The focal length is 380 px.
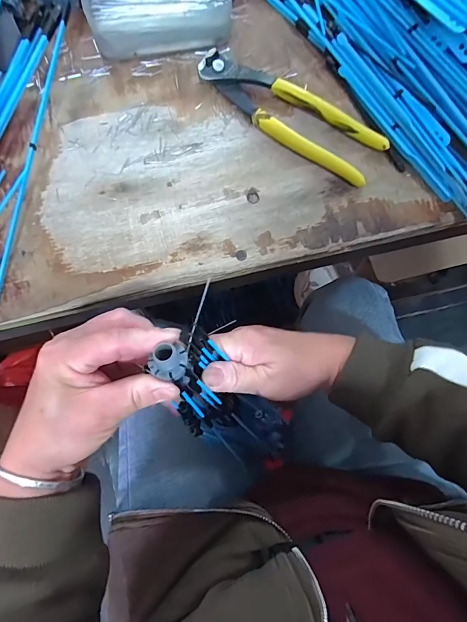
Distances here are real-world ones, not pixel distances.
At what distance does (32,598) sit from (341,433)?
0.309 meters

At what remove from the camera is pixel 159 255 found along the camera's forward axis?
300 mm

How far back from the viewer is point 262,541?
0.933ft

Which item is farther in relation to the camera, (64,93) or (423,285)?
(423,285)

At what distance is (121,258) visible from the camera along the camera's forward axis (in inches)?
11.80

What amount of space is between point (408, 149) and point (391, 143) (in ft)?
0.047

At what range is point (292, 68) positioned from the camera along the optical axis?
334 millimetres

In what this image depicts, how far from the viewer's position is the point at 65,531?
0.810 feet

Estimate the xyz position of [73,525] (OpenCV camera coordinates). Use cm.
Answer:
(-10.6, 14.1, 25.3)

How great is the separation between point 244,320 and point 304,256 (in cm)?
70.3

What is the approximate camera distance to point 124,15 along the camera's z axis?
0.317 meters

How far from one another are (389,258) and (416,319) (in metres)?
0.448

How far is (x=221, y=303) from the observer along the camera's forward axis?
1.009 meters

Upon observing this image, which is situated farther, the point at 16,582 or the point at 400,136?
the point at 400,136

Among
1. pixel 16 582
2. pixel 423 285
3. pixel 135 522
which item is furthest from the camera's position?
pixel 423 285

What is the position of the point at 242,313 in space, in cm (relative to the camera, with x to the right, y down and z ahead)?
(2.3, 0.7, 100.4)

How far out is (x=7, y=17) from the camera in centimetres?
32.3

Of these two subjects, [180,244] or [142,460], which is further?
[142,460]

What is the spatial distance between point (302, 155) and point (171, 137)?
0.362ft

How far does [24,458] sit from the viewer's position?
0.230 meters

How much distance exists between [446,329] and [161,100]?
1071mm

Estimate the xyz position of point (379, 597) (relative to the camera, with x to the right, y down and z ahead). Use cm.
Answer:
(6.8, 13.3, 17.7)

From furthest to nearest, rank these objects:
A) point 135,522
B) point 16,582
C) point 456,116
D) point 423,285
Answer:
point 423,285, point 135,522, point 456,116, point 16,582
